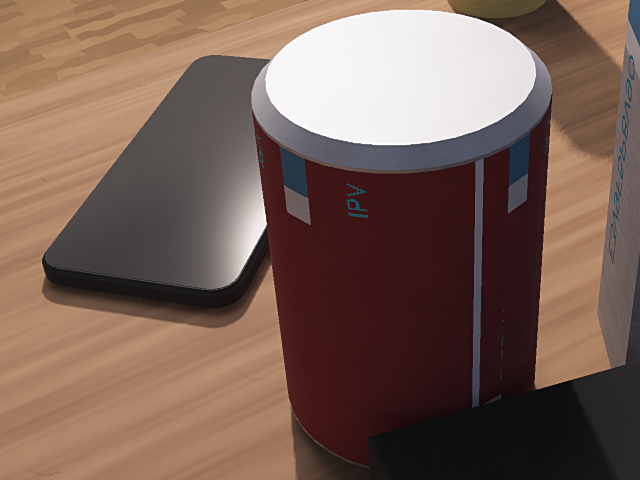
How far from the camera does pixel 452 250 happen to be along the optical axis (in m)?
0.265

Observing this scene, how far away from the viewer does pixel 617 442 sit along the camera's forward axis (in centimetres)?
28.3

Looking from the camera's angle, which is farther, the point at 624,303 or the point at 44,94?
the point at 44,94

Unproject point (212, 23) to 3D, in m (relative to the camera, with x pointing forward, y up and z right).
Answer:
(2.362, 0.454, -0.225)

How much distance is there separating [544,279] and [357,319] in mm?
119

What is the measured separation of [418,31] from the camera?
0.292 meters

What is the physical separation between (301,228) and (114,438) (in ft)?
0.345

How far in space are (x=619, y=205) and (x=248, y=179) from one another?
15.4 centimetres

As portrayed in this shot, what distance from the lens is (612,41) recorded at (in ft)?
1.653

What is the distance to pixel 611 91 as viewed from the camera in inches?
18.53

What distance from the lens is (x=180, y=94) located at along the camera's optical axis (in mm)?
478

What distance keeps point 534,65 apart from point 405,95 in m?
0.034

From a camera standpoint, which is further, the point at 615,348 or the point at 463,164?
the point at 615,348

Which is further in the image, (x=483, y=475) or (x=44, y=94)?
(x=44, y=94)

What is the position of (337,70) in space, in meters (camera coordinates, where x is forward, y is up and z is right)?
(0.279, 0.042, 0.004)

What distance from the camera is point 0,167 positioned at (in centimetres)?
45.9

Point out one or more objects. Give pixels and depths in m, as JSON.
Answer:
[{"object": "phone", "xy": [177, 199], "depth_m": 0.417}]

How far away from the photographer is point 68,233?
406 mm
